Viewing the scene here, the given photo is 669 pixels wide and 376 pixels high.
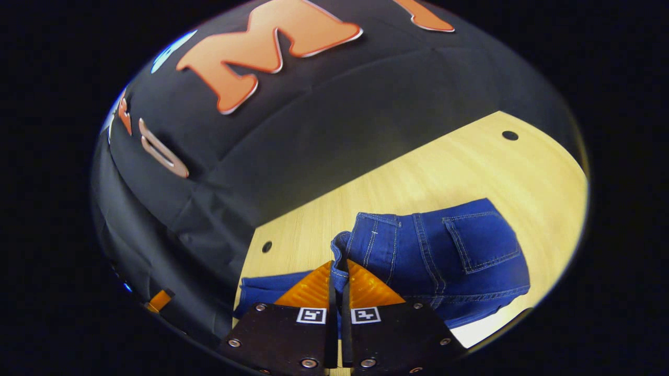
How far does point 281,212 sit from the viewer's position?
582 millimetres

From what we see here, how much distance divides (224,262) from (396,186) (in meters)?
0.777

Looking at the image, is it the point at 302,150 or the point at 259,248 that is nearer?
the point at 302,150

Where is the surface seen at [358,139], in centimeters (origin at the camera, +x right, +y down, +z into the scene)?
(5.9, -15.0, 40.5)

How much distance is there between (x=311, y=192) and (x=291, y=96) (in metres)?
0.326

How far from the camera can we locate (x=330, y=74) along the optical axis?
0.262 meters

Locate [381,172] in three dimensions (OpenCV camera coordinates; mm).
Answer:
(134, -65, 471)

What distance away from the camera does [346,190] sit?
1.649ft

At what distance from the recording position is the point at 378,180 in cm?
45.1

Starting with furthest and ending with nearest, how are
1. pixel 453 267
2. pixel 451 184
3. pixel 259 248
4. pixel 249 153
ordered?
pixel 259 248
pixel 249 153
pixel 451 184
pixel 453 267

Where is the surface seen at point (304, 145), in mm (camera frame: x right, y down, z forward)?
(-78, -130, 401)

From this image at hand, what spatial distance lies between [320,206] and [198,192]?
45.3cm

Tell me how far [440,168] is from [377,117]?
20.7 centimetres

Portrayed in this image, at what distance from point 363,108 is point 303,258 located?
1.438 ft

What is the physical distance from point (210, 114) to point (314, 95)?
10.30 inches

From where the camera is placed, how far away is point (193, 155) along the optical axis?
34.7 centimetres

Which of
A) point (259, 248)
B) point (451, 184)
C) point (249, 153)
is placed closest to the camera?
point (451, 184)

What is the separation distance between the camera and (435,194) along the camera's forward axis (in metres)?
0.314

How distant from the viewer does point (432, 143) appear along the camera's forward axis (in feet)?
1.386

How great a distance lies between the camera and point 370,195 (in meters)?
0.430

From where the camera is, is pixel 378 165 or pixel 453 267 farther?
pixel 378 165

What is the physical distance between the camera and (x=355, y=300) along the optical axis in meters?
0.079

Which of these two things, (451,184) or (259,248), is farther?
(259,248)
